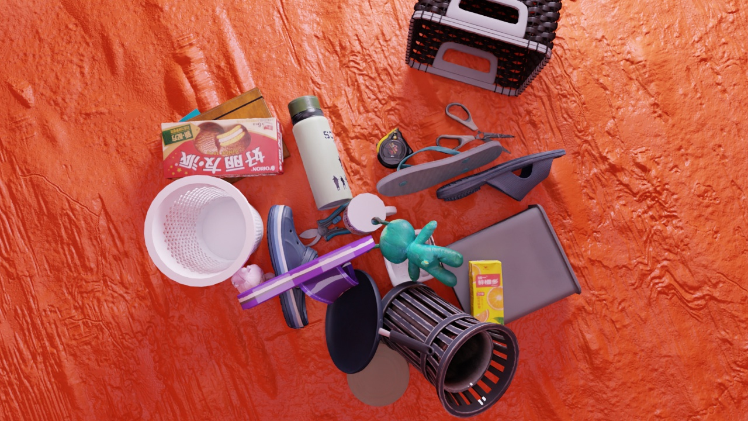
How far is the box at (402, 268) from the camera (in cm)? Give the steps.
Opposite edges: (419, 229), (419, 281)
True span across the view ≈ 10.3 cm
Span in the image = 281 - 229 = 52 px
Focal length ≈ 540 px
Distance from the camera = focal length × true span / span in the image = 540 × 10.3 / 52 = 107.0 cm
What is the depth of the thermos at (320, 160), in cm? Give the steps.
Opposite edges: (299, 96), (336, 207)
True span across the view ≈ 23.8 cm
Span in the image = √((336 - 299)² + (207 - 96)²) = 117 px
Distance from the camera = focal length × true span / span in the image = 540 × 23.8 / 117 = 109.8 cm
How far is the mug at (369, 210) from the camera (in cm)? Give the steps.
Opposite edges: (347, 229), (381, 199)
True span across the view ≈ 9.0 cm
Span in the image = √((381 - 347)² + (229 - 199)²) = 45 px
Distance from the camera = focal length × true span / span in the image = 540 × 9.0 / 45 = 108.0 cm
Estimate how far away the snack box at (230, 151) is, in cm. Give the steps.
Opposite edges: (162, 152), (283, 146)
True span across the view ≈ 24.6 cm
Span in the image = √((283 - 162)² + (152 - 146)²) = 121 px
Distance from the camera = focal length × true span / span in the image = 540 × 24.6 / 121 = 109.8 cm
